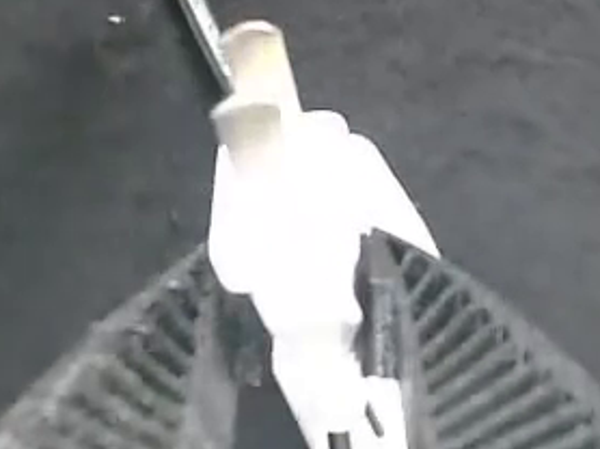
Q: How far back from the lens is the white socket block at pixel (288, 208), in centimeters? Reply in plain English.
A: The image puts the white socket block at pixel (288, 208) at a depth of 12.2 centimeters.
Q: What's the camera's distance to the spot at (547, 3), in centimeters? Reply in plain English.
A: The camera depth at the spot at (547, 3) is 17.3 centimeters.
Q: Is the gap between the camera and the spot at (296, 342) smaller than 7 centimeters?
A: No.
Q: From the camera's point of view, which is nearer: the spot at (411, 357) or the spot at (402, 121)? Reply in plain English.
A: Of the two, the spot at (411, 357) and the spot at (402, 121), the one nearest the camera is the spot at (411, 357).
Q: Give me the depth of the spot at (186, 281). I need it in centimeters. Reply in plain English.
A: As far as I can tell, the spot at (186, 281) is 11.9 centimeters from the camera.
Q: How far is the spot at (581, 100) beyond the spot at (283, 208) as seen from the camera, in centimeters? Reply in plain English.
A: The spot at (581, 100) is farther from the camera than the spot at (283, 208) by 5.1 centimeters.
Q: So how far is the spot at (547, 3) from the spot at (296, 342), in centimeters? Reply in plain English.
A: The direct distance between the spot at (547, 3) and the spot at (296, 342) works out to 8.6 centimeters.
